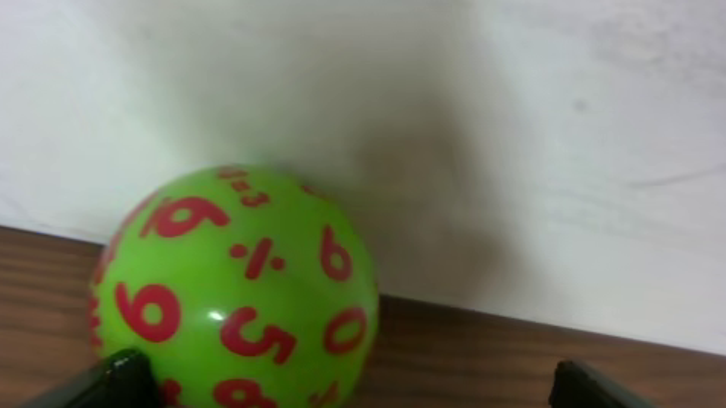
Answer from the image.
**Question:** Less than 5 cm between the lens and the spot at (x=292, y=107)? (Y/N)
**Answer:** N

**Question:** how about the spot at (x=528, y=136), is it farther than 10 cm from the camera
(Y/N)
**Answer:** Y

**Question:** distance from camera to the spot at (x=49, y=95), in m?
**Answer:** I'd estimate 0.122 m.

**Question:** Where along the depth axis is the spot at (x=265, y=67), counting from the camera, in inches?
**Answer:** Looks like 4.5 in.

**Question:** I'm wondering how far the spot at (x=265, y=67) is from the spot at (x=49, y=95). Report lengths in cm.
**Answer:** Close to 5.7 cm.

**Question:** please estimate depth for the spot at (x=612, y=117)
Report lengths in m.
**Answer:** 0.124 m from the camera.

